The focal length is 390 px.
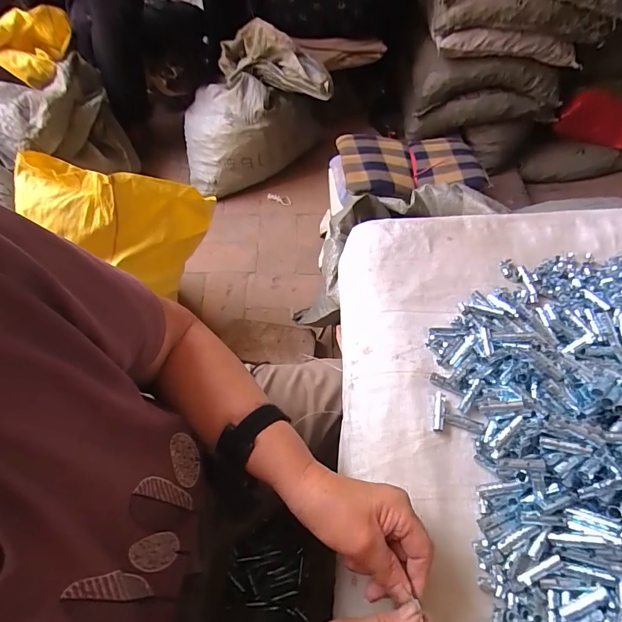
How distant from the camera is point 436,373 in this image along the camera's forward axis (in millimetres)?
446

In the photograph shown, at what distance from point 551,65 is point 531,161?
1.002 feet

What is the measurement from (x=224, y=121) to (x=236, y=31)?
24.0cm

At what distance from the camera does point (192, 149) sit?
3.599 feet

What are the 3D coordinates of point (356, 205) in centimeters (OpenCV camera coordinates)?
(8.6, -19.7, 73.8)

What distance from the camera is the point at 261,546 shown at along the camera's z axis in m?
0.69

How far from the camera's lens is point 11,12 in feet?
2.93

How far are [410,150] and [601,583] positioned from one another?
847mm

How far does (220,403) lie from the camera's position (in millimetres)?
372

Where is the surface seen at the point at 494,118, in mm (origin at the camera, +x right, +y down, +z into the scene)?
(606, -637, 1305)

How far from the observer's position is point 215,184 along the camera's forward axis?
1.11 m

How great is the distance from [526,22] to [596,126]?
21.59 inches

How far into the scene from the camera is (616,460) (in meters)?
0.35

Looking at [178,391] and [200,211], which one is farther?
[200,211]

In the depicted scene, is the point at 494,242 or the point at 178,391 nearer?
the point at 178,391

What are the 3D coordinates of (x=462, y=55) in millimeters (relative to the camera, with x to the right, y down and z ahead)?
(452, -763, 1177)

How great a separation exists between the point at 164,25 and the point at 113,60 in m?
0.18

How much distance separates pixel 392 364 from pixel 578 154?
1.47 metres

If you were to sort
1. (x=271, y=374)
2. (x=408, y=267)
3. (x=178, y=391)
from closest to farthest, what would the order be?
(x=178, y=391) → (x=408, y=267) → (x=271, y=374)

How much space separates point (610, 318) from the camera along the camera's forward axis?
447mm

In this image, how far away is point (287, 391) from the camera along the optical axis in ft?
1.83

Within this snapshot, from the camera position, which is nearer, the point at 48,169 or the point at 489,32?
the point at 48,169

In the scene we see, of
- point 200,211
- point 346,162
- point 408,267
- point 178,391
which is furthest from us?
point 346,162
